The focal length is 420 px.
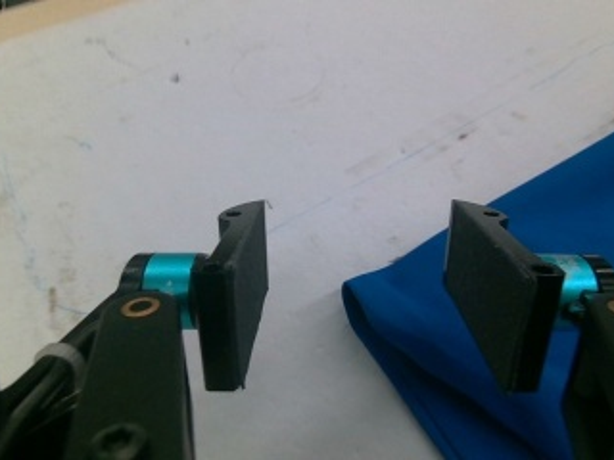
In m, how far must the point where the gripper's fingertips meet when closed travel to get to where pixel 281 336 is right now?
0.052

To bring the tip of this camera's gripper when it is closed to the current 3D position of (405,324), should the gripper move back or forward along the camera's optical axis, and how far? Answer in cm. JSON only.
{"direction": "forward", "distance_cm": 2.0}

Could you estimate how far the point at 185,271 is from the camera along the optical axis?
82 millimetres

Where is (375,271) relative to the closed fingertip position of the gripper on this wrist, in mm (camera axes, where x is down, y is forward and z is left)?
(13, 41, -11)

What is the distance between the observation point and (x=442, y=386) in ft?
0.424

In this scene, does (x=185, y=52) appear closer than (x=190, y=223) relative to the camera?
No

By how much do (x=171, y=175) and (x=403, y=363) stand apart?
125 mm

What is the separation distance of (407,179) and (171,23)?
180mm

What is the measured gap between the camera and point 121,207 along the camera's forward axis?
177 millimetres

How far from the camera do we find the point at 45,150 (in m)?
0.199

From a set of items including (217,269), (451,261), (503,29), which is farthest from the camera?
(503,29)

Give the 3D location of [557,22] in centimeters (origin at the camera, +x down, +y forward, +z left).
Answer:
(-12.2, 23.8, -14.7)

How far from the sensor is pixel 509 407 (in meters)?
0.112

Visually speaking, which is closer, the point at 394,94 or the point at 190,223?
the point at 190,223

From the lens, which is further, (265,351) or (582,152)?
(582,152)

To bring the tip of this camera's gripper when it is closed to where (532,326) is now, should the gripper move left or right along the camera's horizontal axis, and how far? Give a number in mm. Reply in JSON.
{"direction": "right", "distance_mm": 27}

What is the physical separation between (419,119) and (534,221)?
7.2cm

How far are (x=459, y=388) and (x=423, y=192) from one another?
80 millimetres

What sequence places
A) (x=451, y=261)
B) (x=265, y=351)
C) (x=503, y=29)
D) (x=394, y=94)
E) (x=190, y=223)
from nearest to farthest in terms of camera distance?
(x=451, y=261), (x=265, y=351), (x=190, y=223), (x=394, y=94), (x=503, y=29)

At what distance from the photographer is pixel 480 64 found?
0.220 m

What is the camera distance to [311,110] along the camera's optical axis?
20.5cm

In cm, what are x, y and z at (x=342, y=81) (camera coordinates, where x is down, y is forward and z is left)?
(-7.8, 21.7, -1.9)

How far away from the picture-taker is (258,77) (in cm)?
22.1

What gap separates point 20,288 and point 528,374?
0.556ft

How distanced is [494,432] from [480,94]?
15.7 centimetres

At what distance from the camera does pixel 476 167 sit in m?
0.180

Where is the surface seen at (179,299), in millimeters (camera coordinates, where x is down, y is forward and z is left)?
(13, 79, 24)
